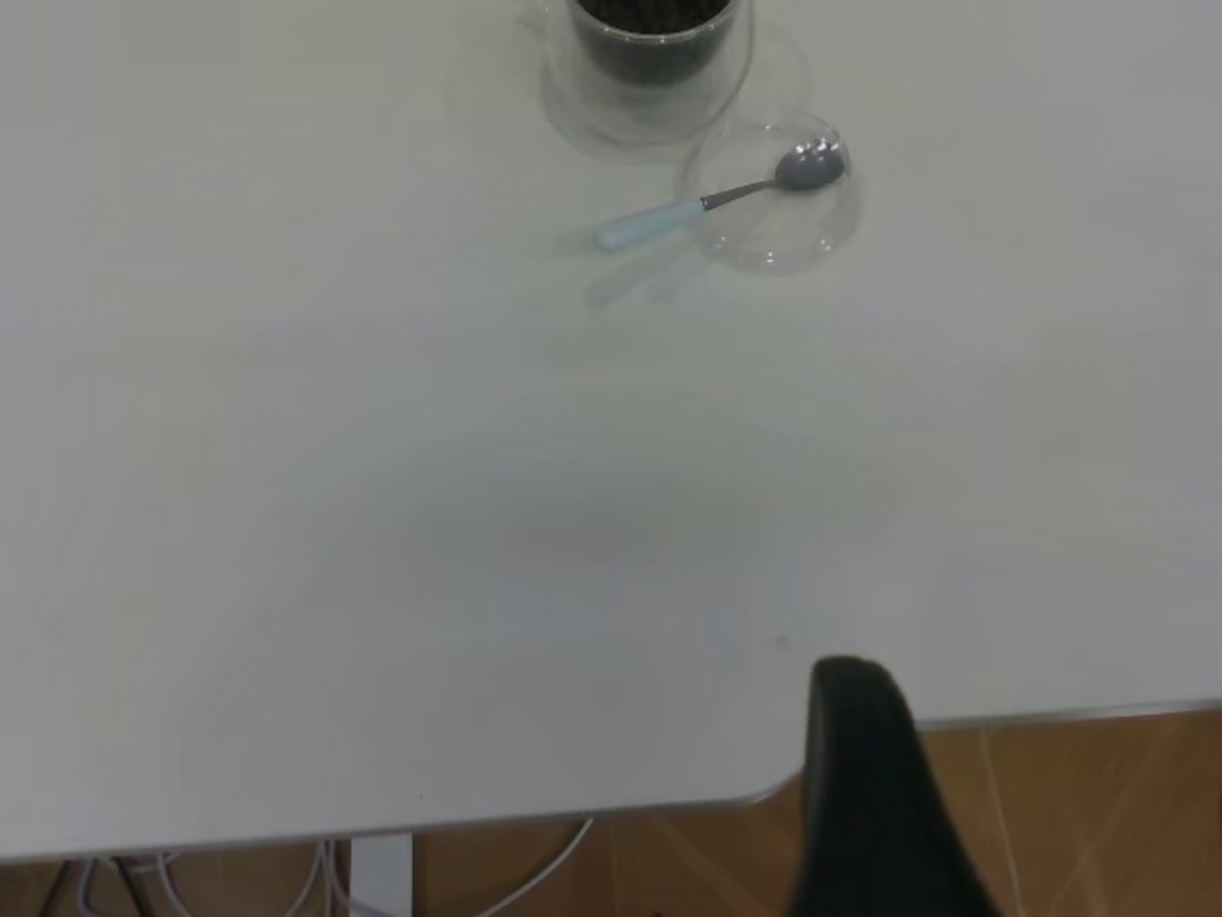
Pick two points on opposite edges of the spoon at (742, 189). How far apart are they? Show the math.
Real size ~ 12.9 cm
Opposite edges: (596, 238), (843, 156)
Size in the image = sqrt((843 - 596)**2 + (238 - 156)**2) = 260 px
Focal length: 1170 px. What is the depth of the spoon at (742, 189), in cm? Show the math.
Depth = focal length * real size / size in the image = 1170 * 12.9 / 260 = 58.0 cm
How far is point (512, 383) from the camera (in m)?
0.535
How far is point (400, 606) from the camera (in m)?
0.490
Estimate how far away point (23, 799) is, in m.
0.456
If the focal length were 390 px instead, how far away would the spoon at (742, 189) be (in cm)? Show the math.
Depth = focal length * real size / size in the image = 390 * 12.9 / 260 = 19.4 cm
